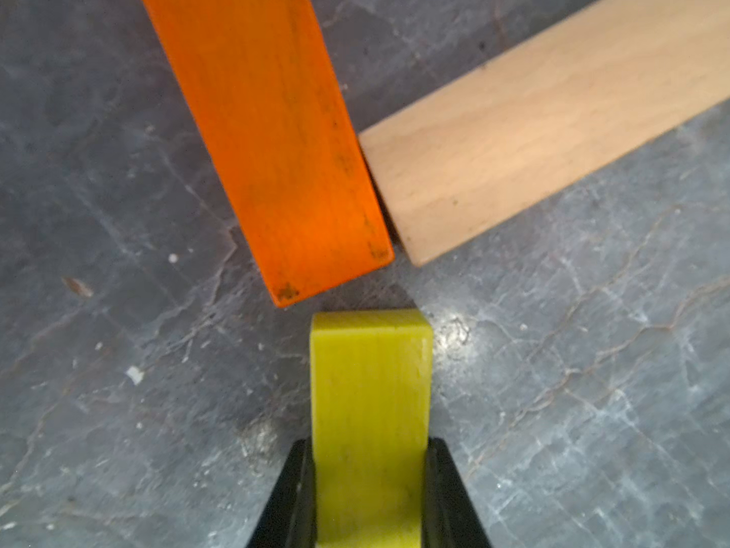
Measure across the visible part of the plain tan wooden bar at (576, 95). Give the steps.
True span ≈ 3.0 cm
Opposite edges: (542, 32), (612, 161)
Span in the image = √((612 − 542)² + (161 − 32)²) = 147 px
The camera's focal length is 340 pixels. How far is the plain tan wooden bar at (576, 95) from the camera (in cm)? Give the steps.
Distance from the camera = focal length × true span / span in the image = 340 × 3.0 / 147 = 6.9 cm
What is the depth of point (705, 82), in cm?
7.4
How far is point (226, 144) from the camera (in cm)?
6.7
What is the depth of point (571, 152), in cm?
7.4
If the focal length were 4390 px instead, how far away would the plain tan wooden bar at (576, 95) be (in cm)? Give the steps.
Distance from the camera = focal length × true span / span in the image = 4390 × 3.0 / 147 = 89.6 cm
